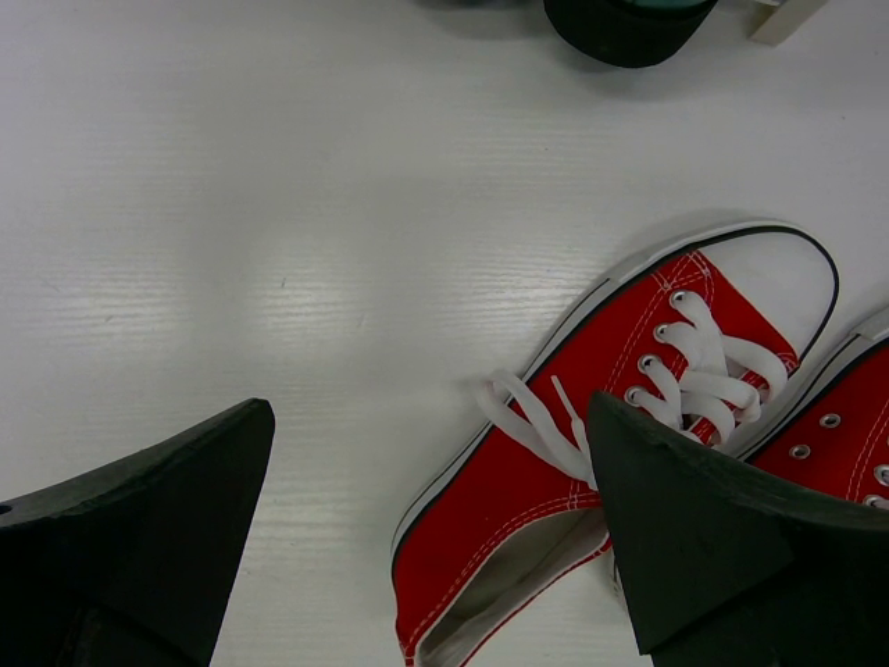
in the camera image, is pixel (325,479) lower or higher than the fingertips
Lower
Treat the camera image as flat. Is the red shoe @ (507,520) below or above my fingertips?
Below
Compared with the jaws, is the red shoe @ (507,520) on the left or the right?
Right
